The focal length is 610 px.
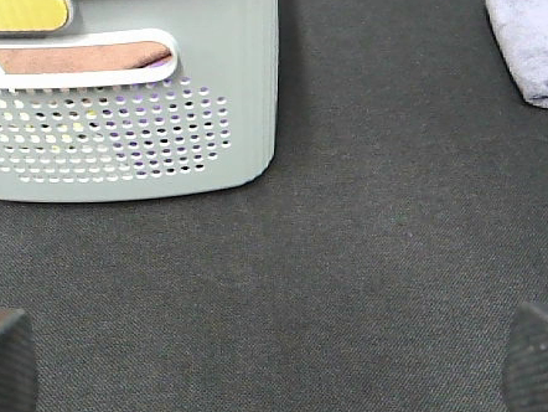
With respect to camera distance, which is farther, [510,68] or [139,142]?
[510,68]

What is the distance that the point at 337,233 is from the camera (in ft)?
1.383

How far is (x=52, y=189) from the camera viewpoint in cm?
42.7

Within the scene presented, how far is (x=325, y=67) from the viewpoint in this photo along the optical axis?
53.0cm

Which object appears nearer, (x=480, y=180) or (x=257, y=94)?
(x=257, y=94)

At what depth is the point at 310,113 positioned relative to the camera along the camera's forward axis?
1.623ft

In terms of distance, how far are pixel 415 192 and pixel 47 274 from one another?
26.1cm

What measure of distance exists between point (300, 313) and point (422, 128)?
0.617 feet

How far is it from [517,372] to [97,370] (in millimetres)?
303

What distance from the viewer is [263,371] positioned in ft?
1.193

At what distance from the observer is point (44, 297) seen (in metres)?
0.399

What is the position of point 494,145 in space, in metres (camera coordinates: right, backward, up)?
(0.168, -0.469, 0.046)

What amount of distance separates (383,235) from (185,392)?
166 mm

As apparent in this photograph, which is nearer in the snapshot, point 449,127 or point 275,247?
point 275,247

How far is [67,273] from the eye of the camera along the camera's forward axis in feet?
1.345

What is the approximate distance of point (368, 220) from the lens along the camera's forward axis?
42.7 centimetres

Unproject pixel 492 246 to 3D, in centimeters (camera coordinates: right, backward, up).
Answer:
(14.6, -41.3, -2.7)

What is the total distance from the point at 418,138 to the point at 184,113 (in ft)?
0.640

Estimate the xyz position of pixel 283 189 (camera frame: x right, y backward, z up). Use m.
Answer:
(0.007, -0.448, 0.012)

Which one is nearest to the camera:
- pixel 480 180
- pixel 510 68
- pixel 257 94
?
pixel 257 94

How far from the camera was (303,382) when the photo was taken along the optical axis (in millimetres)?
359

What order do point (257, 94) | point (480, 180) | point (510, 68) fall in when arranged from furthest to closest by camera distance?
point (510, 68) > point (480, 180) > point (257, 94)

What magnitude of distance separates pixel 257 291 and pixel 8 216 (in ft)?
0.629
